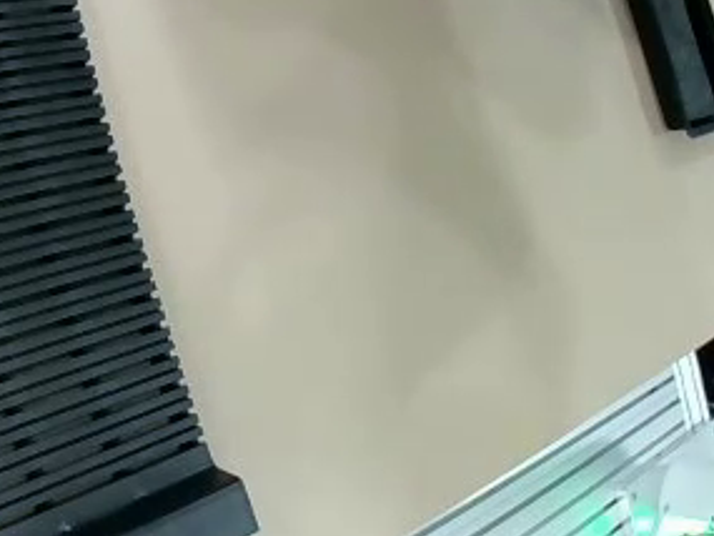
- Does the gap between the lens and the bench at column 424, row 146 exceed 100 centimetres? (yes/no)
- No.
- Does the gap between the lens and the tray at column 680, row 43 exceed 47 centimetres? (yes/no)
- Yes.
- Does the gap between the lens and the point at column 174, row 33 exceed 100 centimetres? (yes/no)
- No.
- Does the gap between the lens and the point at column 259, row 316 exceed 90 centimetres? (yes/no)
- No.
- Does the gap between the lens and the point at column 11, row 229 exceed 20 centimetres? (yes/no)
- Yes.
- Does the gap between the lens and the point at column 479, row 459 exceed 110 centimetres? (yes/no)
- No.
